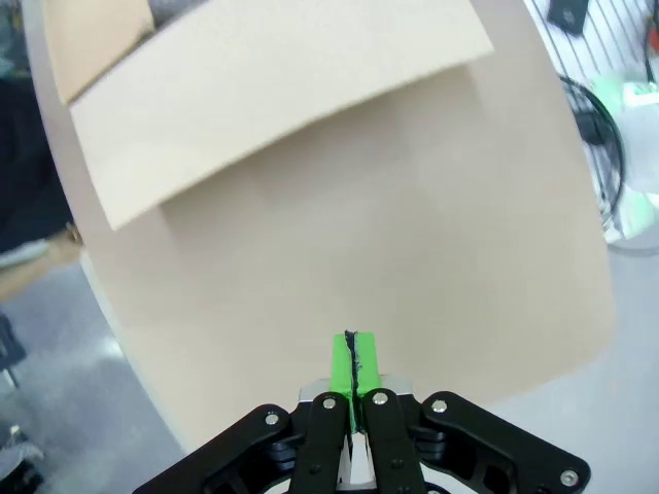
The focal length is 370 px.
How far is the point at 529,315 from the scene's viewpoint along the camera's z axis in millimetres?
357

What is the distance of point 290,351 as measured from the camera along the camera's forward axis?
16.27 inches

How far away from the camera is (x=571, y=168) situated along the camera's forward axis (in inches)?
12.32

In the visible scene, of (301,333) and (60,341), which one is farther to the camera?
(60,341)

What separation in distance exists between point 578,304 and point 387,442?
367 millimetres

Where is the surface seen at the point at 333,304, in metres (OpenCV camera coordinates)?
(0.005, 0.055, 0.390)

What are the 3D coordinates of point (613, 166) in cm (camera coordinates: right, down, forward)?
(39.1, -11.8, 39.5)

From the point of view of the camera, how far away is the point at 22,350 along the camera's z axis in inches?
71.88

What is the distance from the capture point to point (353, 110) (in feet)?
1.10

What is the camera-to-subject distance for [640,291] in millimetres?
514

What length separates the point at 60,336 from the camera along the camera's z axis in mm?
1687

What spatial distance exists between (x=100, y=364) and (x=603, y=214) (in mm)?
2125

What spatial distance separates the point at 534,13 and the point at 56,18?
59.6 centimetres

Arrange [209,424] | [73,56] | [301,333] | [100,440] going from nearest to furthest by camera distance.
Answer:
[73,56] < [301,333] < [209,424] < [100,440]

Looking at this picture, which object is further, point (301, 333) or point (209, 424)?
point (209, 424)

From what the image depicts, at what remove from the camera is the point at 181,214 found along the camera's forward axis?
393mm

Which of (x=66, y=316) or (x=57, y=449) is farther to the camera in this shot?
(x=57, y=449)

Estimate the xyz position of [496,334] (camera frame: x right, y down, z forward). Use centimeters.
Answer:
(18.3, 9.0, 36.9)

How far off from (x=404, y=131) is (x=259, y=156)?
0.473 feet

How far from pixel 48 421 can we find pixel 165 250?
2704 millimetres

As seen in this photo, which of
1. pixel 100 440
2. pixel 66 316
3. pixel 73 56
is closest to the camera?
pixel 73 56

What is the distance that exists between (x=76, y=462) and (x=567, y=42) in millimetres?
3323

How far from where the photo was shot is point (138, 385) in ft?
5.36
